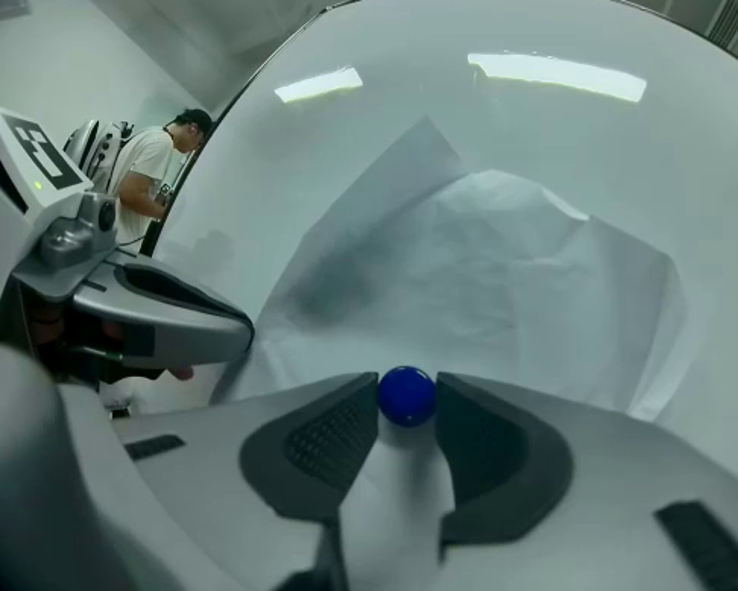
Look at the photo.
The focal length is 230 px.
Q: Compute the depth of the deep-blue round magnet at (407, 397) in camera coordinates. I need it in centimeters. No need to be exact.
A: 12
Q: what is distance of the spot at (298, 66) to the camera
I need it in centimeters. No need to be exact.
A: 22
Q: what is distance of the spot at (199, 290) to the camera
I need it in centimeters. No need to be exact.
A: 13
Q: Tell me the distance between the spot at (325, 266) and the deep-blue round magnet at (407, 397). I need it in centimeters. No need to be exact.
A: 9
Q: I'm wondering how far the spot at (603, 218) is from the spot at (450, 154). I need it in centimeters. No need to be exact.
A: 9
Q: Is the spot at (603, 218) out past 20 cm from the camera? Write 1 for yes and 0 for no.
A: 0
